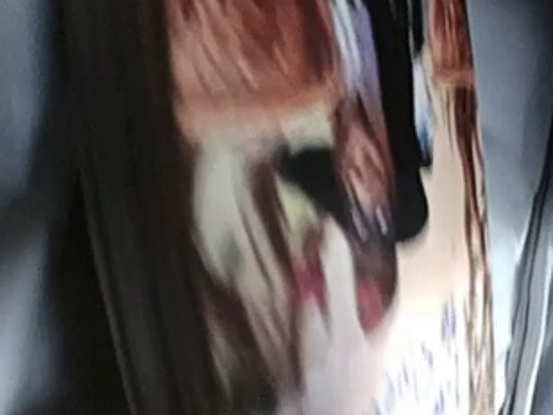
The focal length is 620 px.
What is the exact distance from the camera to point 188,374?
71mm

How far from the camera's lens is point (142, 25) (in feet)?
0.218

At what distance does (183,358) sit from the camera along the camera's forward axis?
2.80 inches

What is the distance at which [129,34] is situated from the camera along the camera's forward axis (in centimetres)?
6.7

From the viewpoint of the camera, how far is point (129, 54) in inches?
2.65
